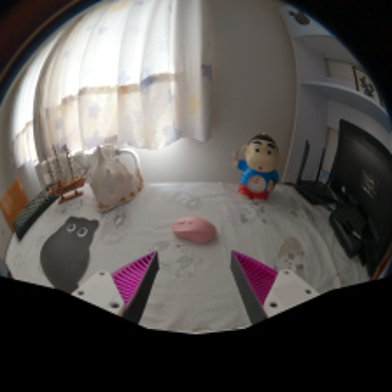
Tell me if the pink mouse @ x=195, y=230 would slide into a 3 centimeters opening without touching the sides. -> no
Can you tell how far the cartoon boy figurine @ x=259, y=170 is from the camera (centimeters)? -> 44.0 centimeters or so.
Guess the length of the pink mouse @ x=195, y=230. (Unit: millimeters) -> I'd guess 107 millimeters.
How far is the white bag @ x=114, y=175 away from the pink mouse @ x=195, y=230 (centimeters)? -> Around 29.2 centimeters.
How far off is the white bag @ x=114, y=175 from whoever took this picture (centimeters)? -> 42.0 centimeters, roughly.
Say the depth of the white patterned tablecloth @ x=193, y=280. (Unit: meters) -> It's about 0.277 meters away.
